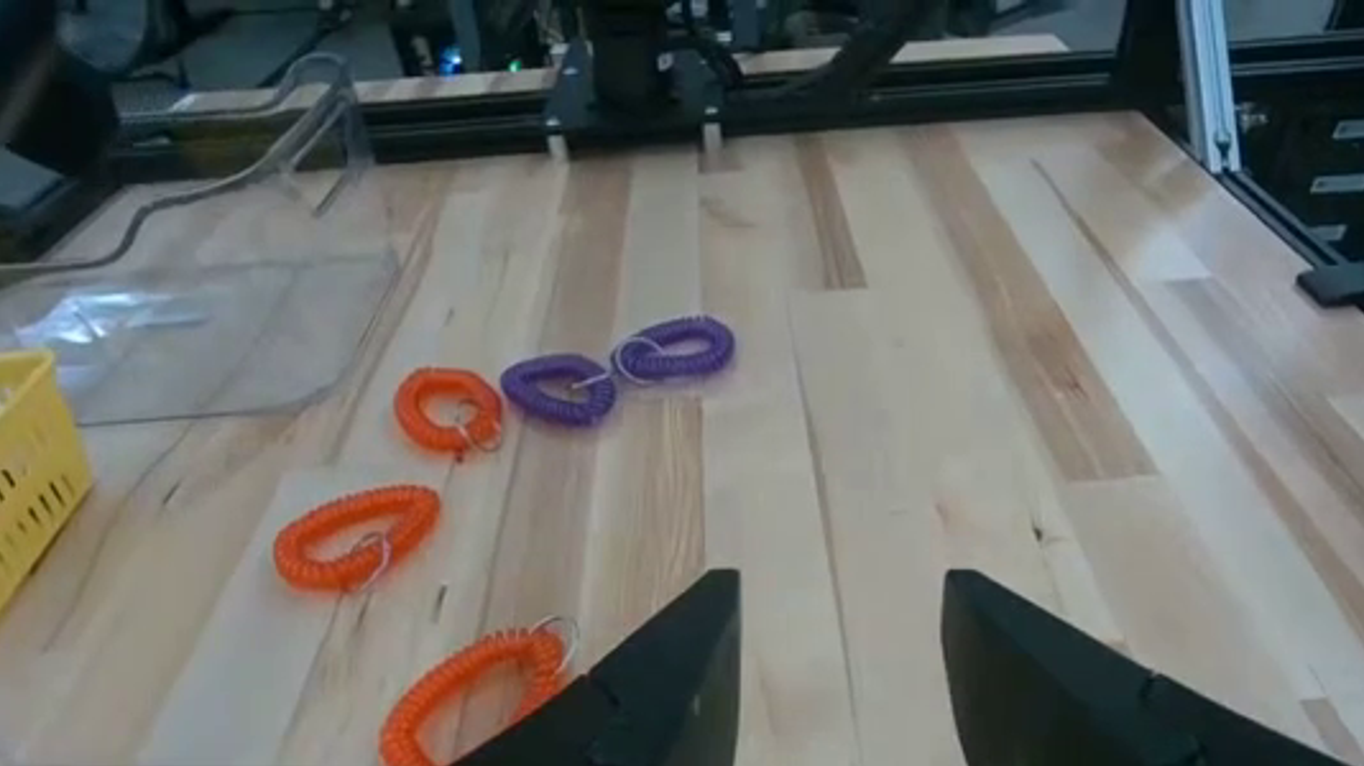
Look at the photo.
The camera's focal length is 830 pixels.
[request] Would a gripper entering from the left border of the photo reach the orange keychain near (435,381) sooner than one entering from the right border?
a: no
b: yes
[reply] b
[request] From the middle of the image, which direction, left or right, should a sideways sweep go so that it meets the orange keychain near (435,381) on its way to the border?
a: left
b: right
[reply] a
